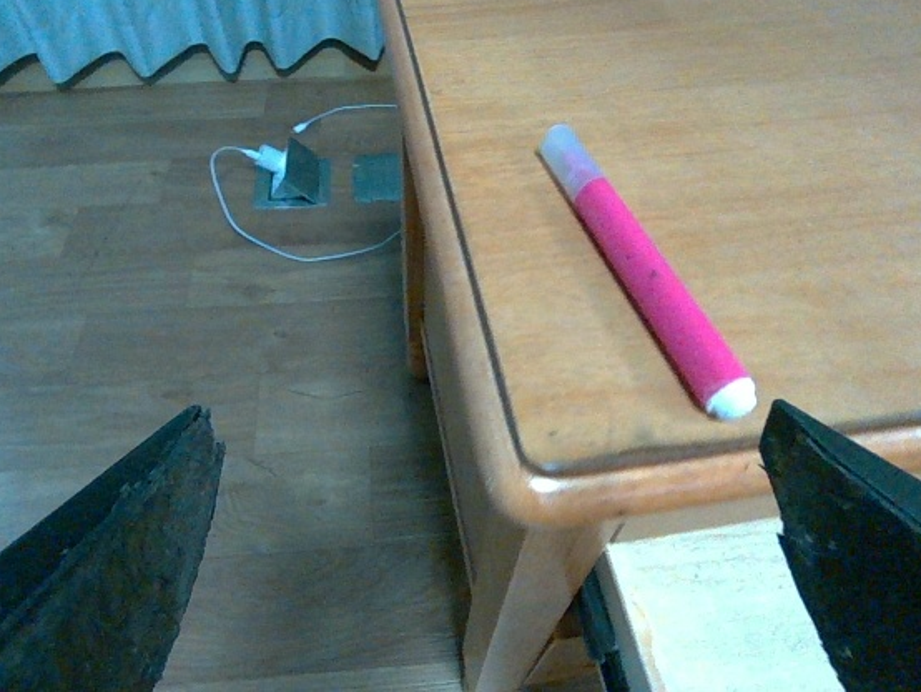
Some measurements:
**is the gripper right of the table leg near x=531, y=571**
No

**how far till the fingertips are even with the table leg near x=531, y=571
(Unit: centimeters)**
Close to 10.1 centimeters.

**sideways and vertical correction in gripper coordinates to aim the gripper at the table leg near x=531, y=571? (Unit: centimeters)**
The gripper should go 3.8 centimeters to the right and 16.1 centimeters down.

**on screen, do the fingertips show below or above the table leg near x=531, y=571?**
In the picture, the fingertips are above the table leg near x=531, y=571.

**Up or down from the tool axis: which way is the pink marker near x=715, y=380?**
The gripper should go down.

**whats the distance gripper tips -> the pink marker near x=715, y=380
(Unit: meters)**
I estimate 0.119 meters.

